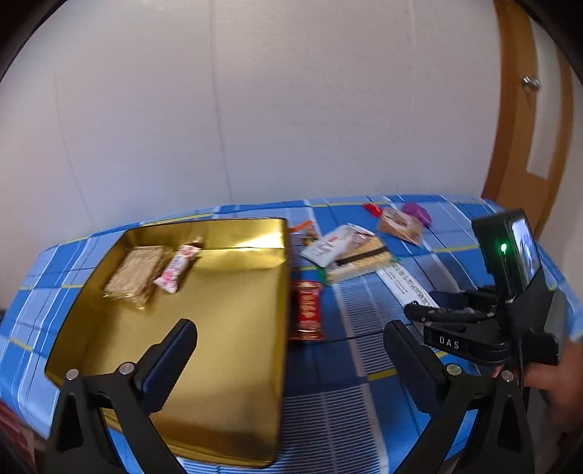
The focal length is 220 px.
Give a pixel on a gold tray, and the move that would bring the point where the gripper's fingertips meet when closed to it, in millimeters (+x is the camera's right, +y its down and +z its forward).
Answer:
(226,346), offset (-64, 59, 77)

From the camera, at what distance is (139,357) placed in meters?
0.190

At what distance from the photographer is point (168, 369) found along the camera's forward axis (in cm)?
7.1

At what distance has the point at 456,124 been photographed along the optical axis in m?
0.393

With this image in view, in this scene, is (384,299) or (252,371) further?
(384,299)

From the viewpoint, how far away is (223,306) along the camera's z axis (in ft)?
0.810

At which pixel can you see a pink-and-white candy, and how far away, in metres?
(179, 268), 0.280 metres

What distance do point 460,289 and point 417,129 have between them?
387 mm

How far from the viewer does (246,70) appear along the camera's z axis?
0.981 feet

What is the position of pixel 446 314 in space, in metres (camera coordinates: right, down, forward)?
(0.120, 0.046, 0.137)

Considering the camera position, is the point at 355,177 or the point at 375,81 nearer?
the point at 375,81

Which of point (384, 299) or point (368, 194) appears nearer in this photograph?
point (384, 299)

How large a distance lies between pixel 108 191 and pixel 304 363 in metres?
0.537

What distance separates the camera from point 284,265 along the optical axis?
0.295m

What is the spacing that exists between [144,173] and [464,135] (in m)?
0.811

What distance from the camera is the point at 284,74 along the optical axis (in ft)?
1.031

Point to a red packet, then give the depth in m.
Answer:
[308,310], 0.226 m

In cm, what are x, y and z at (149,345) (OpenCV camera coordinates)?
(-16.0, 10.3, 20.3)

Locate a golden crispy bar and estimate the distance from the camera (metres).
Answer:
(133,277), 0.256 metres

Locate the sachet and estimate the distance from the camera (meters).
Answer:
[405,288], 0.244 meters

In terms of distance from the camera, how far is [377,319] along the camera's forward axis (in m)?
0.223

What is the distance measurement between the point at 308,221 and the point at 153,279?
0.261 metres
